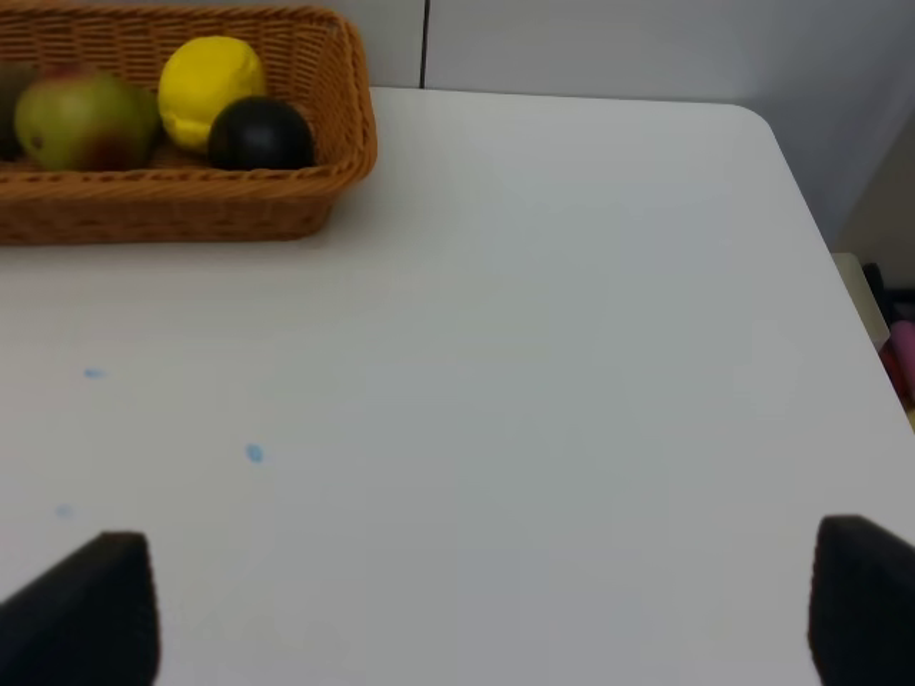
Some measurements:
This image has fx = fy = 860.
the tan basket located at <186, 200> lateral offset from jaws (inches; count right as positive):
-6.0
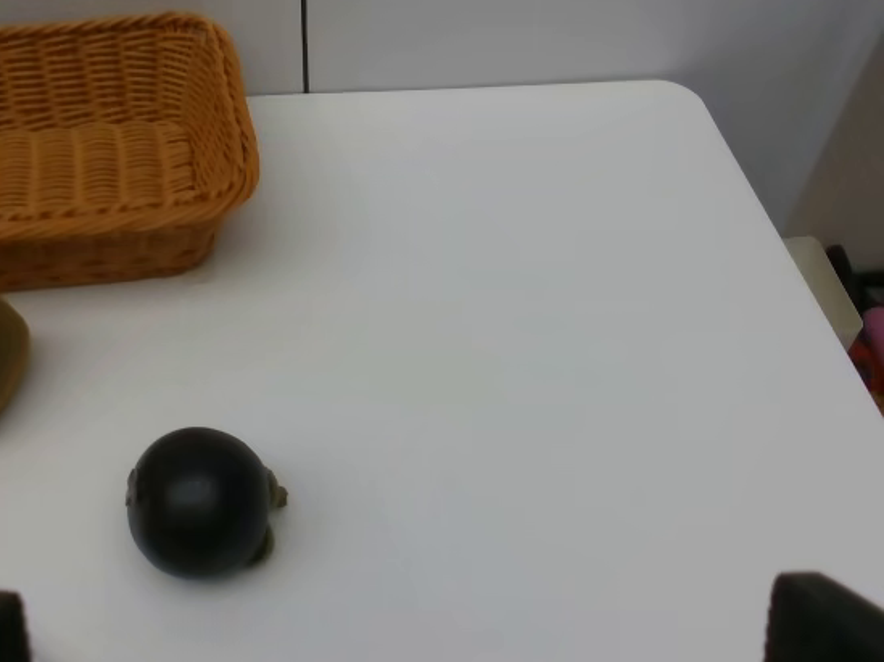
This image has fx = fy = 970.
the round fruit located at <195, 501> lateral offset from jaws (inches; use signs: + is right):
-2.8
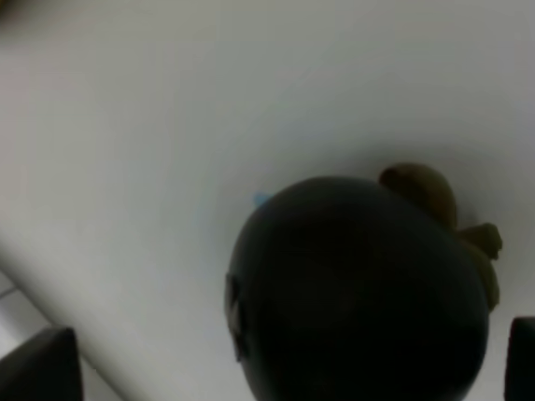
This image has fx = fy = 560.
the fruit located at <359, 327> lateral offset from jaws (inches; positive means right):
0.5
